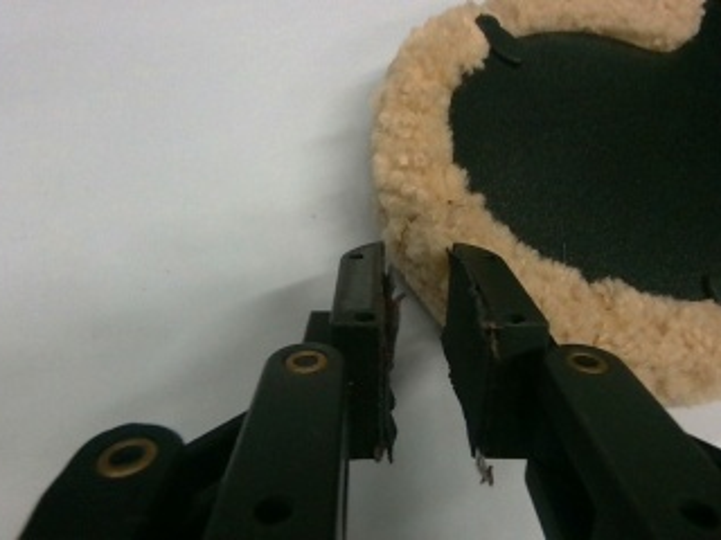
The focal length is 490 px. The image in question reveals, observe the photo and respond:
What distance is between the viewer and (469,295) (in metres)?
0.083

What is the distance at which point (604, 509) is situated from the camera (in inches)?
2.03

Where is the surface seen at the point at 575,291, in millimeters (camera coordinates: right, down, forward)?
(43, 4, 96)

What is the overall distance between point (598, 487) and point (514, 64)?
0.370ft

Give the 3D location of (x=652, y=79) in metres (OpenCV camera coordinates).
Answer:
(0.082, -0.054, 0.135)

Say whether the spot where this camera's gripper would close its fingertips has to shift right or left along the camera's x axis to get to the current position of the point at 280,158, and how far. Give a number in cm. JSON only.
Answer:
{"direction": "left", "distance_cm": 3.7}

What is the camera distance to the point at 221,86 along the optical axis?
162mm

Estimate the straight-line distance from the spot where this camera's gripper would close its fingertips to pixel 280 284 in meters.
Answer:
0.039

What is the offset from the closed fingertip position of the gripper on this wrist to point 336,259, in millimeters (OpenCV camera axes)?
(-19, -5, 25)

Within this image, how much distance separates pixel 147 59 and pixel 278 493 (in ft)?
0.531

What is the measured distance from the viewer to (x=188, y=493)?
0.202ft

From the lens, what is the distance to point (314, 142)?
0.506ft

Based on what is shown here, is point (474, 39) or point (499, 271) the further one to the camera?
point (474, 39)

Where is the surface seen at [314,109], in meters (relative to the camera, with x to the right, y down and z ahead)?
(-0.015, -0.053, 0.161)

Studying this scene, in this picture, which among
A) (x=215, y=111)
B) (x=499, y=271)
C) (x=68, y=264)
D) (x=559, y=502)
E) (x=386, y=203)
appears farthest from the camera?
(x=215, y=111)

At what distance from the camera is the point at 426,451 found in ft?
0.375

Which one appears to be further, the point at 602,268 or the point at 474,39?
the point at 474,39

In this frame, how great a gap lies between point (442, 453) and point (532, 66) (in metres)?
0.105

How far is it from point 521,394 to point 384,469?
50 mm

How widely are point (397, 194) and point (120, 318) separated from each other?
7.6 centimetres

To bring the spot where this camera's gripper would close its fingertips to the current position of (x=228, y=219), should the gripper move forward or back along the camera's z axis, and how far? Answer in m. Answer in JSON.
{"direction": "forward", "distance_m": 0.028}

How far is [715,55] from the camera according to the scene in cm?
14.9

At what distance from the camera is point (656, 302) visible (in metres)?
0.095

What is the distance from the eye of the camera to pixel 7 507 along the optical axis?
0.103 m

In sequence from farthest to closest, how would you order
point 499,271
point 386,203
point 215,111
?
point 215,111
point 386,203
point 499,271

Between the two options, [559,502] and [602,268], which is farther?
[602,268]

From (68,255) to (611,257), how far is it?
0.133m
